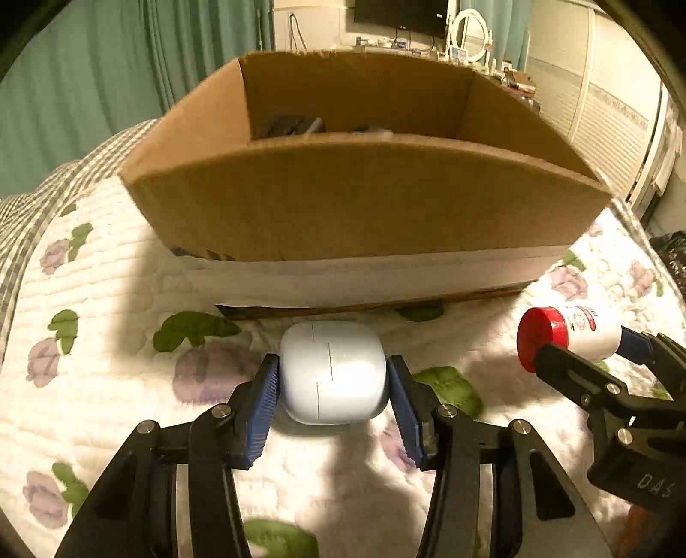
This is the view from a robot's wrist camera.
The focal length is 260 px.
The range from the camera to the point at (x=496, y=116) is 0.163 meters.
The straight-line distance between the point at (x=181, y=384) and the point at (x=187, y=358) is 0.014 meters.
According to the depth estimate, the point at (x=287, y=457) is 0.101 meters from the camera.
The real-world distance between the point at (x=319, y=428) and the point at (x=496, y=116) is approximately 0.273 meters.
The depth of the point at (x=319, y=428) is 0.112 meters.
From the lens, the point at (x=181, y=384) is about 0.110 meters away.
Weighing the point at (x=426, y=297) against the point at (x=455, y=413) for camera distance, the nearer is the point at (x=455, y=413).
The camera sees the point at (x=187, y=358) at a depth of 0.118 meters.
